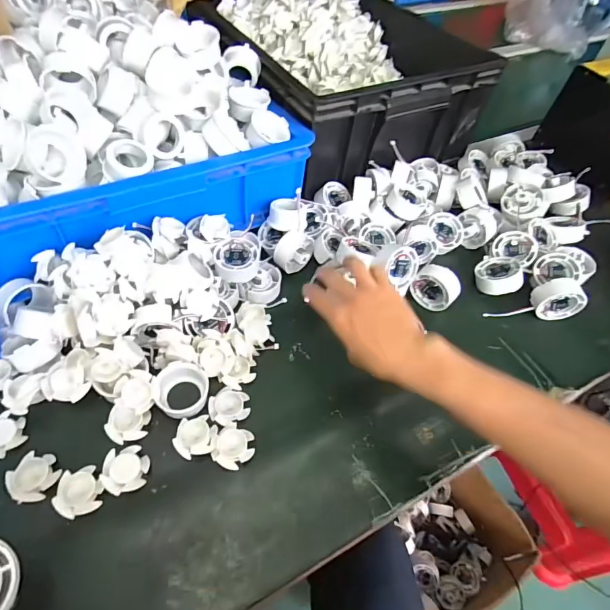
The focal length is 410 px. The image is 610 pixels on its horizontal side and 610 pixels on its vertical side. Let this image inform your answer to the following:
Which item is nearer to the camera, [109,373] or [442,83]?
[109,373]

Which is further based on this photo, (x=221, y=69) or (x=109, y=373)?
(x=221, y=69)

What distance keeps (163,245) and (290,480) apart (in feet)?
0.944

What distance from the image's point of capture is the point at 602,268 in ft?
1.886

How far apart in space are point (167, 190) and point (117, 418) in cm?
25.0

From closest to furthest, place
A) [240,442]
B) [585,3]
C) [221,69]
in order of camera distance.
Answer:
[240,442] < [221,69] < [585,3]

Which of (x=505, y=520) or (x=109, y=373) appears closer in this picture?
(x=109, y=373)

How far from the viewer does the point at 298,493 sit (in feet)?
1.216

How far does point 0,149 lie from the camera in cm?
42.1

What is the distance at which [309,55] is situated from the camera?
66.0cm

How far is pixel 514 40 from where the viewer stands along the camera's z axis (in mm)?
1120

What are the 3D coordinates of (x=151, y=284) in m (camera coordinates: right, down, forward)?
(-0.163, -0.022, 0.419)

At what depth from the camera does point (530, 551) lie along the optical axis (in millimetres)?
821

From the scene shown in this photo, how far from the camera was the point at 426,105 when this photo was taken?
578 millimetres

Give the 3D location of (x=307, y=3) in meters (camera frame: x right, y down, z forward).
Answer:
(0.001, -0.528, 0.712)

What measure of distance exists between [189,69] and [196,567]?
0.540 m

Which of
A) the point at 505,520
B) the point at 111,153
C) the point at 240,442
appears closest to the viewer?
the point at 240,442

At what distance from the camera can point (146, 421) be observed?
391 millimetres

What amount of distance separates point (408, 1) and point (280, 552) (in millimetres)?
1527

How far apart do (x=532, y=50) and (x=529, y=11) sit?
4.36 inches

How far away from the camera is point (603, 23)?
1.153m

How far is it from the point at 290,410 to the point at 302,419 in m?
0.016

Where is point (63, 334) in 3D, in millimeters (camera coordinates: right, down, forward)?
(-243, 30, 393)
